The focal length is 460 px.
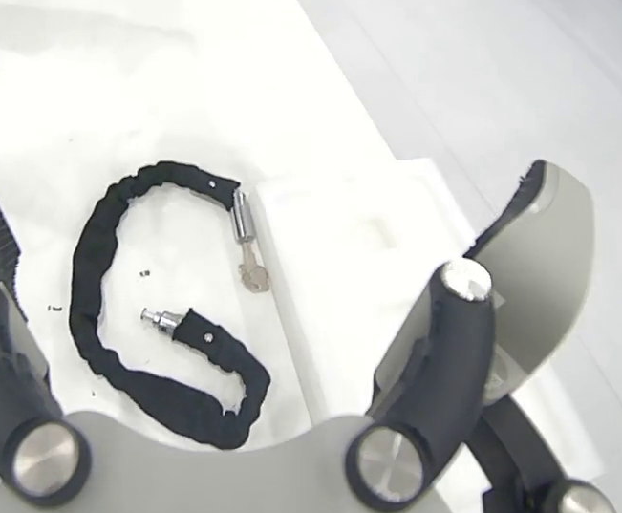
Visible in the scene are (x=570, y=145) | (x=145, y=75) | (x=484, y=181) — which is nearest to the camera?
(x=145, y=75)

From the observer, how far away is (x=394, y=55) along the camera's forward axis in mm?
1603

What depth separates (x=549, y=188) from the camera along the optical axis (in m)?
0.094

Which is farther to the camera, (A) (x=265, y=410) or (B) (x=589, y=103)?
(B) (x=589, y=103)

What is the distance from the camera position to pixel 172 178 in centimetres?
44.8

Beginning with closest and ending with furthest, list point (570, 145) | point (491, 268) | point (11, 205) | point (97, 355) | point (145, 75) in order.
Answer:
point (491, 268) < point (97, 355) < point (11, 205) < point (145, 75) < point (570, 145)

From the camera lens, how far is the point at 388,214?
18.59 inches

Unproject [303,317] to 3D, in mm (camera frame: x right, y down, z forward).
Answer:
(-9, 50, 401)

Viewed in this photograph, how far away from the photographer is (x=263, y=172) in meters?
0.493

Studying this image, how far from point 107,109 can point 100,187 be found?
4.15 inches

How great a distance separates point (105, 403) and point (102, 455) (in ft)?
1.127

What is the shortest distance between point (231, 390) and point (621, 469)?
1.077m

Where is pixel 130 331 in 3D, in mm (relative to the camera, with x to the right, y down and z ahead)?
(-156, 65, 394)

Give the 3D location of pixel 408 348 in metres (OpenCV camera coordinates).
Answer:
(0.016, 0.015, 0.087)

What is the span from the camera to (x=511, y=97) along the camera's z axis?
165.1cm

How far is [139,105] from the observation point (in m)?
0.484

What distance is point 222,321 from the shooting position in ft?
1.380

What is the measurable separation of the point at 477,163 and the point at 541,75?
0.633 meters

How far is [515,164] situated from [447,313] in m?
1.562

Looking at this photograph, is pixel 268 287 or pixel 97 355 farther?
pixel 268 287

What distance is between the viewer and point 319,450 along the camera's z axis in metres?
0.071

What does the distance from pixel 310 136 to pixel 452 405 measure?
481 mm
